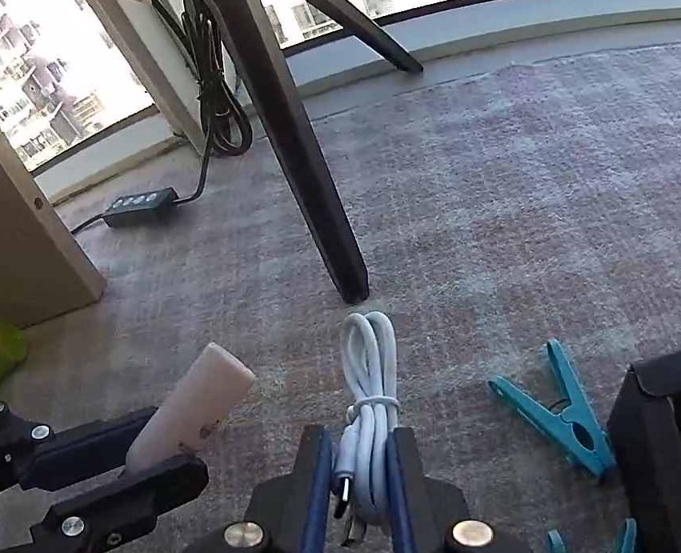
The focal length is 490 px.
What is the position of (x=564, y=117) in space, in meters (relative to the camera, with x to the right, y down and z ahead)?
(0.125, -0.092, 0.247)

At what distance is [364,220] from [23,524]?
25.4cm

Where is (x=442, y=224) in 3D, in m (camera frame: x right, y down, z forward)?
(0.048, -0.025, 0.230)

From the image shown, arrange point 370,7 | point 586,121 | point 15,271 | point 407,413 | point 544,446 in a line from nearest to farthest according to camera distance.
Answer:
1. point 544,446
2. point 407,413
3. point 586,121
4. point 15,271
5. point 370,7

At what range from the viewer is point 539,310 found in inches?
7.38

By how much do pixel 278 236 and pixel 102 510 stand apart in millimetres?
172

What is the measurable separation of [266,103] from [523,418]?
0.157 meters

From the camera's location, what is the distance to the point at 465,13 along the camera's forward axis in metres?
0.313

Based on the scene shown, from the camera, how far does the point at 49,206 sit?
25.6cm

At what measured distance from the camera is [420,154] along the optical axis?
26.4 centimetres

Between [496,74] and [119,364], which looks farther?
[496,74]

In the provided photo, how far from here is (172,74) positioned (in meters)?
0.291

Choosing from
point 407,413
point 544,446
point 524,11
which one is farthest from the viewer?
point 524,11

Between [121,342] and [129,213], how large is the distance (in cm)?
9.4

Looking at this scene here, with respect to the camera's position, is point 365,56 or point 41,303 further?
point 365,56

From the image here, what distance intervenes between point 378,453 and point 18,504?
9.16 inches

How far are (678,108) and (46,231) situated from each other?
14.70 inches

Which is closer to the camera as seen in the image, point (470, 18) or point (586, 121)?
point (586, 121)

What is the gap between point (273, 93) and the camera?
18.9 centimetres

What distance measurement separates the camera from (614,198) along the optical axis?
20.6 cm

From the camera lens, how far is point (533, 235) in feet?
0.686

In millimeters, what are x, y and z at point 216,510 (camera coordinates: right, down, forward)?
(-52, 95, 181)

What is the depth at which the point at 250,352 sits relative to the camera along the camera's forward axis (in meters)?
0.223
